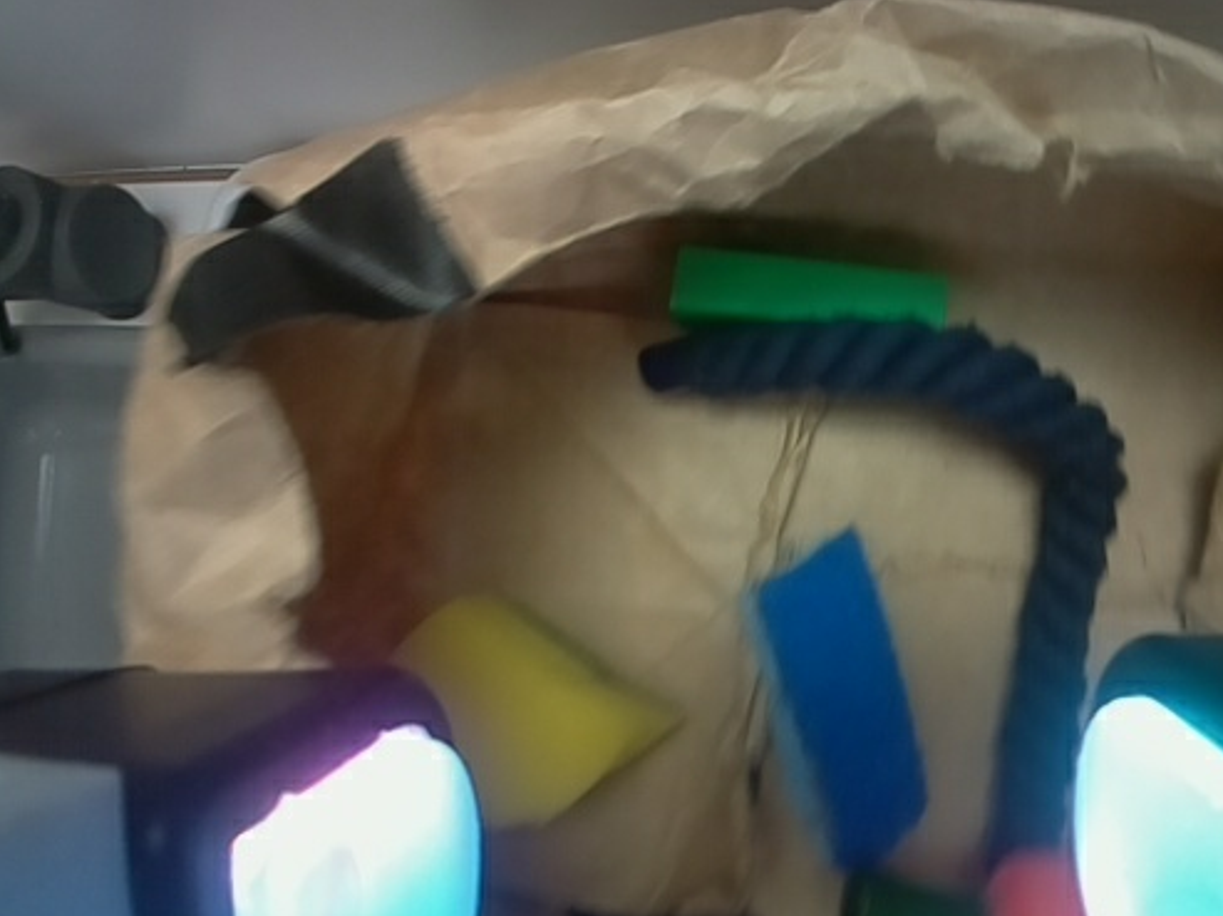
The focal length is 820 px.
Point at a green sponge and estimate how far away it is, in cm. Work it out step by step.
Location: (809, 286)
Edges: (673, 283), (946, 289)
Size in pixels = √((946 - 673)² + (289 - 283)²) = 273 px
Physical size ≈ 6.0 cm
Depth = focal length × physical size / size in pixels = 820 × 6.0 / 273 = 18.0 cm
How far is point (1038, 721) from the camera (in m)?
0.19
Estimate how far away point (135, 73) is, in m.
0.20
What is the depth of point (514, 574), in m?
0.21
